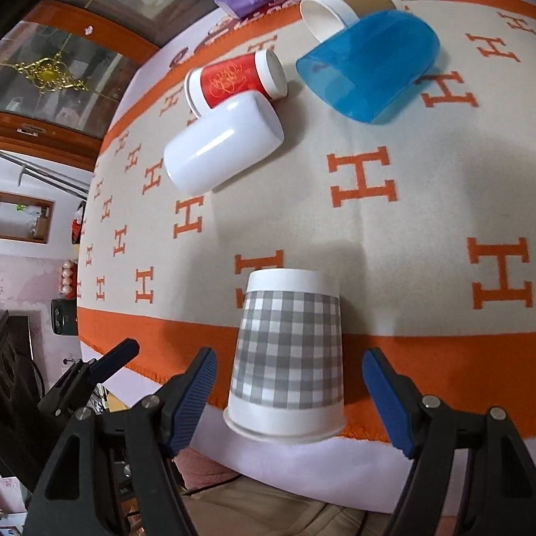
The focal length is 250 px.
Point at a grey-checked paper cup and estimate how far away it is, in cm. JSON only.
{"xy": [289, 354], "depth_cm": 11.5}
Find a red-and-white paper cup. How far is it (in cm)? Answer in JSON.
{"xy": [236, 80], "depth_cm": 15.6}
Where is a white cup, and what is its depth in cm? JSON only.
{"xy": [223, 144], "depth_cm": 16.1}
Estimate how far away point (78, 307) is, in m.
0.428
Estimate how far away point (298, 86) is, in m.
0.185
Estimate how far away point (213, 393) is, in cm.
21.1
